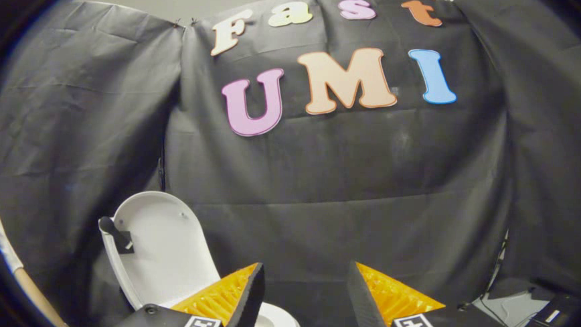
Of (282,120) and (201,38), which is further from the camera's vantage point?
(201,38)

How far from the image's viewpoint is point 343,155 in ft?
2.536

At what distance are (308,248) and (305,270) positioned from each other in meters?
0.108

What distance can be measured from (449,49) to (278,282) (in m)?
1.392

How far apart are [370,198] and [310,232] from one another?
0.267 meters

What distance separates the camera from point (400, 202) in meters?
0.716

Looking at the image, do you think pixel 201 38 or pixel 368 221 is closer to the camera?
pixel 368 221

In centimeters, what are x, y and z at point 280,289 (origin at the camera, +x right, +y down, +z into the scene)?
(-5.7, 60.3, 77.8)

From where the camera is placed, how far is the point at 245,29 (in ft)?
2.924

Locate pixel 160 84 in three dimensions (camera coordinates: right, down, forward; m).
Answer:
(-0.642, -0.453, 0.878)

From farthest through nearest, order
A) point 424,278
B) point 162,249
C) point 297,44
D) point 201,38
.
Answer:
point 201,38 > point 297,44 > point 424,278 > point 162,249

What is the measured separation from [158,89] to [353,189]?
3.355 ft

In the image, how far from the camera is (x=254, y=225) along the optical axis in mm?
844

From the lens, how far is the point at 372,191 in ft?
2.442

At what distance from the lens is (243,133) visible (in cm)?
88.0

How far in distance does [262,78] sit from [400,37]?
637 mm

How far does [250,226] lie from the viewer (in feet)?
2.778

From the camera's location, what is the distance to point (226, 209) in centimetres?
87.9

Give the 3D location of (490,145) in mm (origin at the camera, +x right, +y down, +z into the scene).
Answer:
(808, -110, 617)

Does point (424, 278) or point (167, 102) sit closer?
point (424, 278)

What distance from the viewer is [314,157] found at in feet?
2.628

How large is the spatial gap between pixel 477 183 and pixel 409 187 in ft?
1.020

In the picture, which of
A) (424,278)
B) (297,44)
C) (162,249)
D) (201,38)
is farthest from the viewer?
(201,38)
